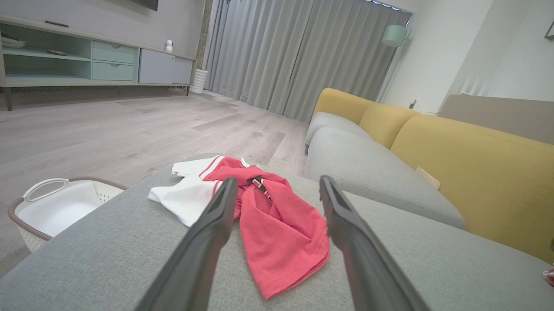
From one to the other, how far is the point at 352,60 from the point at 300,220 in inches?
151.28

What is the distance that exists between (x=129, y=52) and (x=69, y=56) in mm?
521

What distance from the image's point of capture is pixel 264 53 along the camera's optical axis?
359.7 centimetres

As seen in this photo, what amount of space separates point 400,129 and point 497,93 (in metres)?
0.735

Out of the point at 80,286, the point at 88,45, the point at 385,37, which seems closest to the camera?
the point at 80,286

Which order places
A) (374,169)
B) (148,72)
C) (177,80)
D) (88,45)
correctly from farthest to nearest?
(177,80), (148,72), (88,45), (374,169)

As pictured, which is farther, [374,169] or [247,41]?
[247,41]

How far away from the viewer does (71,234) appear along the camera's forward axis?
0.805 feet

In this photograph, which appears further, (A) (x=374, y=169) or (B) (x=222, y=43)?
(B) (x=222, y=43)

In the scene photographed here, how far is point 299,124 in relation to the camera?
342.3 cm

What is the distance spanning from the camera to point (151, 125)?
156.6cm

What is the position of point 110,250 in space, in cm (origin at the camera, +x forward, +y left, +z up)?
(23.2, 18.9, -9.7)

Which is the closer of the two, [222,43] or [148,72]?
[148,72]

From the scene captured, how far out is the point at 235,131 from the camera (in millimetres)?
2053

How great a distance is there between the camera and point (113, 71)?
5.581 ft

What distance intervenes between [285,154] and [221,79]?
2701 mm

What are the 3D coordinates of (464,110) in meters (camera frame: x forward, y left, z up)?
(1.460, -1.337, 0.393)

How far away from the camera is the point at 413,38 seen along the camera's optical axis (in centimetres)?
279.8

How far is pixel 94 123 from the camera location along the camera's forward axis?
1318 mm

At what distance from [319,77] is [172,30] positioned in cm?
230.4

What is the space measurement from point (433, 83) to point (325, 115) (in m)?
1.087

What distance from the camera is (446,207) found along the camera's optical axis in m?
0.768

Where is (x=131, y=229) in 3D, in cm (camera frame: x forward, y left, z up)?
(26.5, 18.7, -8.2)
